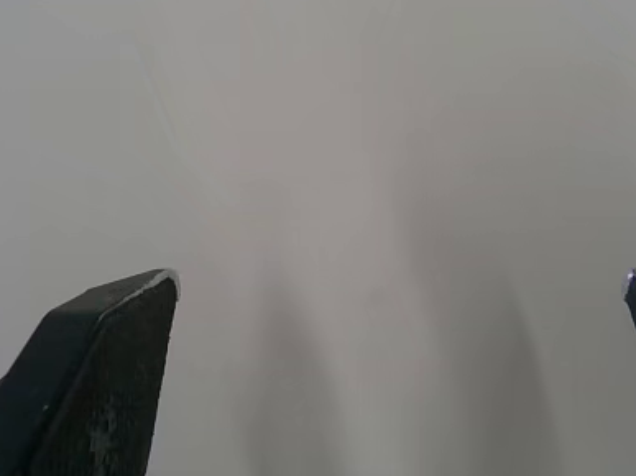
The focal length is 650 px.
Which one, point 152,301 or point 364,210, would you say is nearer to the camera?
point 152,301

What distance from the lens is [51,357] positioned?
2.67 inches

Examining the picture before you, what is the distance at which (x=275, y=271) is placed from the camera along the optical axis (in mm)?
147

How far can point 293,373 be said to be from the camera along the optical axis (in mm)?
141

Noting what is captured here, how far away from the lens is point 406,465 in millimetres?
132

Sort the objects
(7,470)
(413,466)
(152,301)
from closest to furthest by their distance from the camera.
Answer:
(7,470) < (152,301) < (413,466)

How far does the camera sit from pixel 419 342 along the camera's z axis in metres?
0.138

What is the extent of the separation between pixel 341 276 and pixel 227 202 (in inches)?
1.29

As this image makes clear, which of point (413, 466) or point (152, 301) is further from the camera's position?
point (413, 466)

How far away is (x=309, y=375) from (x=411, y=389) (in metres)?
0.022

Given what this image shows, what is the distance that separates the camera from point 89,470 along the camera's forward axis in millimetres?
67

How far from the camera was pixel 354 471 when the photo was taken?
134 millimetres

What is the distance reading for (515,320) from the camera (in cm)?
13.4

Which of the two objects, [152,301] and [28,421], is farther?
[152,301]

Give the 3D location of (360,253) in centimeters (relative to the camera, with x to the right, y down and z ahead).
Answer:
(1.0, 0.3, 14.5)

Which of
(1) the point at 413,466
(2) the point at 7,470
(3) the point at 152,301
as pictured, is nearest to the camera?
(2) the point at 7,470

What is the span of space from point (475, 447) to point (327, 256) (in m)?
0.051

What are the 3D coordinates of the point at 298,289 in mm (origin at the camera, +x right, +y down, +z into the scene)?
(-4, 11, 146)

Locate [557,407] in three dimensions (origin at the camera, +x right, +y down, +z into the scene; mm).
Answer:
(48, 34, 127)

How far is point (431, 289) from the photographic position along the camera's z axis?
0.140 metres

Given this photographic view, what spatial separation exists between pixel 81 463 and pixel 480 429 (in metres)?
0.087

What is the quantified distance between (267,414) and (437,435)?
36mm
